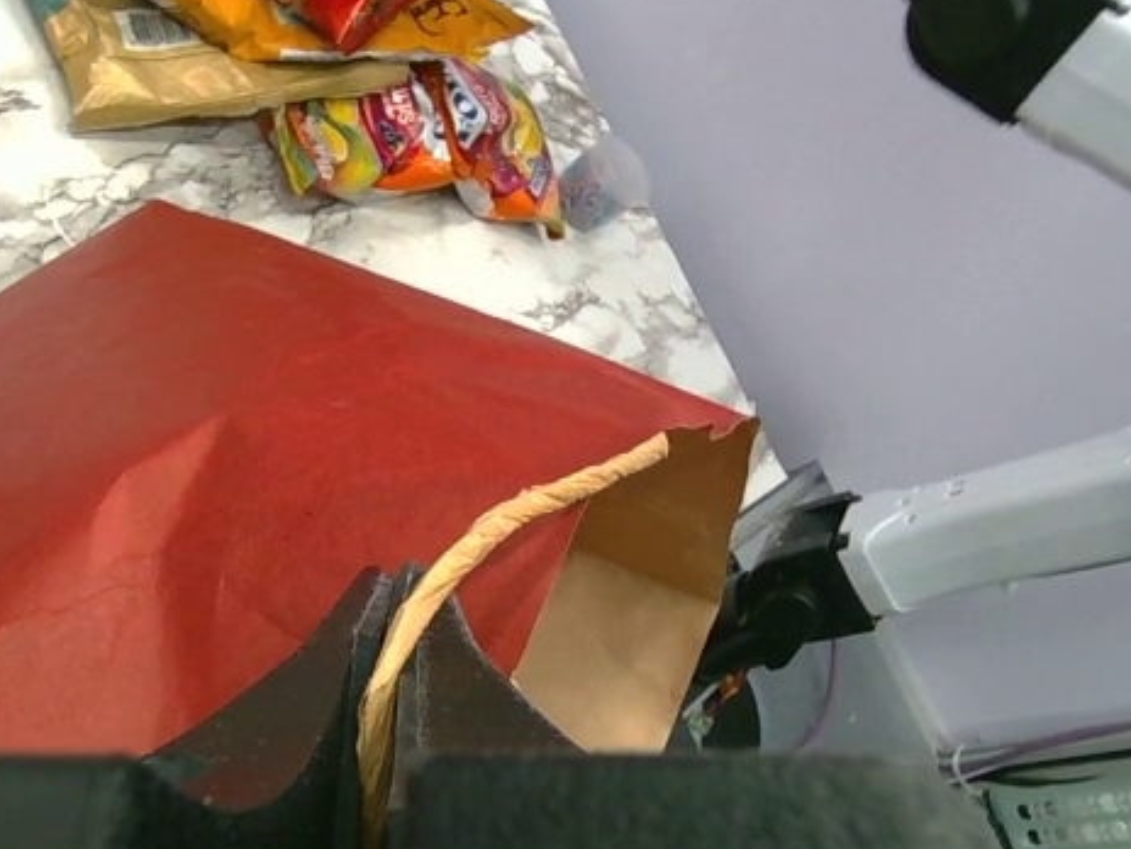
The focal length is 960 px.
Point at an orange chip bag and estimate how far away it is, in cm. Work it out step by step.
Location: (371, 142)
Edges: (350, 99), (369, 190)
Apparent span = √((369 − 350)² + (190 − 99)²) = 93 px
Real span ≈ 6.0 cm
Distance from the camera = focal length × real span ÷ apparent span = 960 × 6.0 ÷ 93 = 61.9 cm
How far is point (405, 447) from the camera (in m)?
0.208
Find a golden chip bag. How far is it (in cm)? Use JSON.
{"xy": [137, 69], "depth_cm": 48.8}
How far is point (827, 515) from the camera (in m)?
0.584
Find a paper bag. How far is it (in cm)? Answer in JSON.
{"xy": [74, 520], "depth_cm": 20.3}
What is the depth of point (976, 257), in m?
0.750
